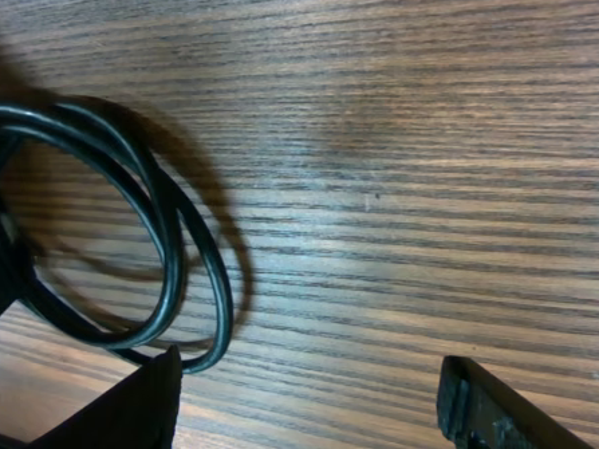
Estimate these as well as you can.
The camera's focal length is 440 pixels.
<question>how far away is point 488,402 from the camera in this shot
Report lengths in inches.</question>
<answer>It's 2.9 in away.</answer>
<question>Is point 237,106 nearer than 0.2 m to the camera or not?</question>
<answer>yes</answer>
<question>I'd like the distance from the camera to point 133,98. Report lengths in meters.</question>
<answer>0.123 m from the camera.</answer>
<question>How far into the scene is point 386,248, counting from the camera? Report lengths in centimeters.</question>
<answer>Roughly 11.9 cm.</answer>
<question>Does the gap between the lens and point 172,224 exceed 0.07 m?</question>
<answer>yes</answer>
